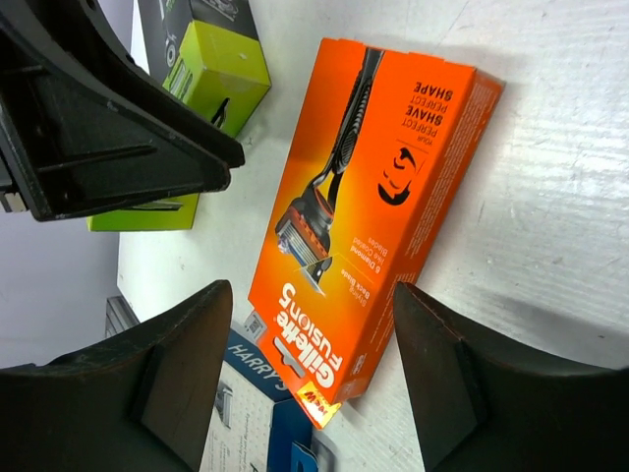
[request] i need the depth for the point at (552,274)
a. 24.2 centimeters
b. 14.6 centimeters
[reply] b.
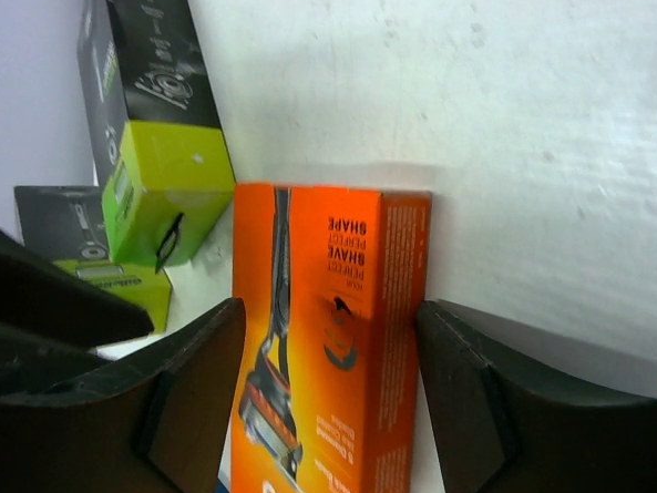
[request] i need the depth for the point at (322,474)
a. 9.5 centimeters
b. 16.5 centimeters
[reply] b.
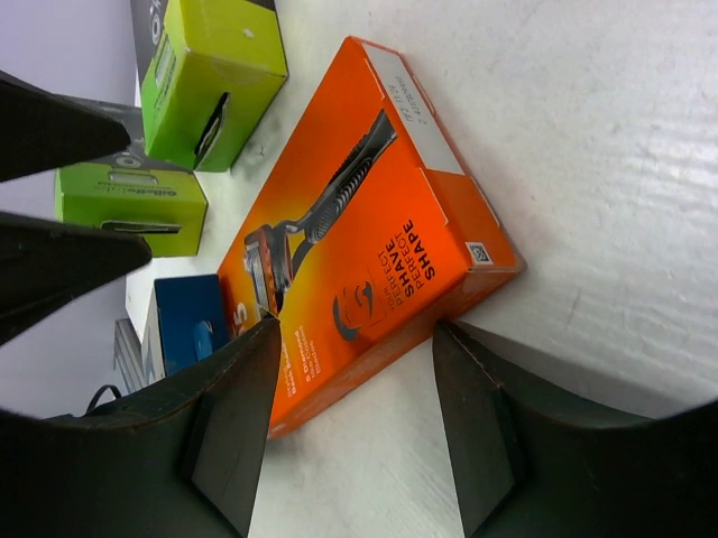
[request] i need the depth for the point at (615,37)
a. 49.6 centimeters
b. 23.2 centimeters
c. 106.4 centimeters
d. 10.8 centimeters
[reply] d.
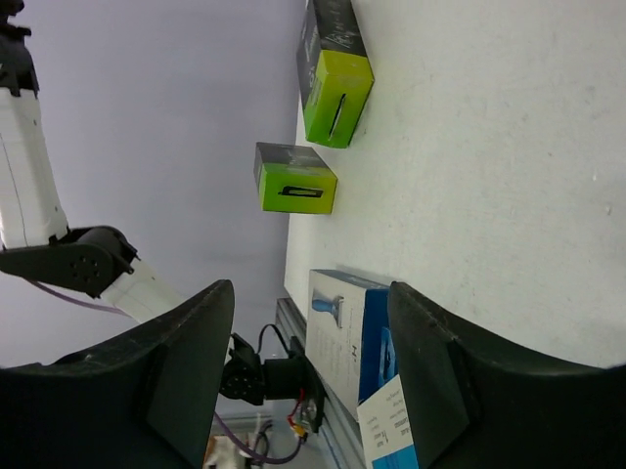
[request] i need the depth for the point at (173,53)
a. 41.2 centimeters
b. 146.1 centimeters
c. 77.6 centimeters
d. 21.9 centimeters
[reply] c.
